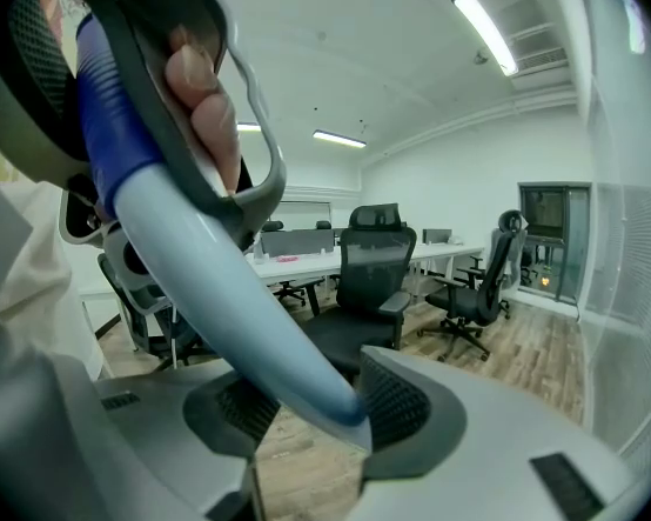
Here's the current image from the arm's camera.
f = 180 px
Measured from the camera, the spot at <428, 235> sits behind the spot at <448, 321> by 3 ft.
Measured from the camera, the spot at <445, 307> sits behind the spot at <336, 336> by 1 ft.
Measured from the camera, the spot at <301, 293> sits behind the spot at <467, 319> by 6 ft.
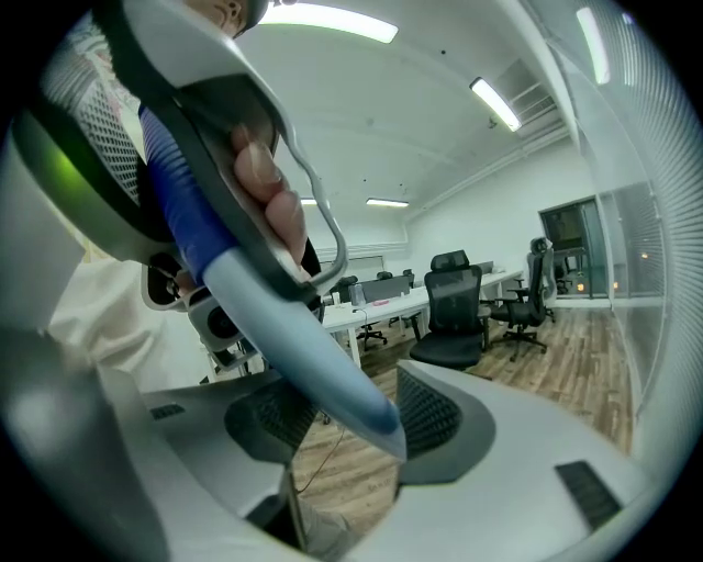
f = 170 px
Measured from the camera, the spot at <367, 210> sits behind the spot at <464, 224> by 5 ft.
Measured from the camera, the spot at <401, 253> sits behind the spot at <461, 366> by 16 ft.
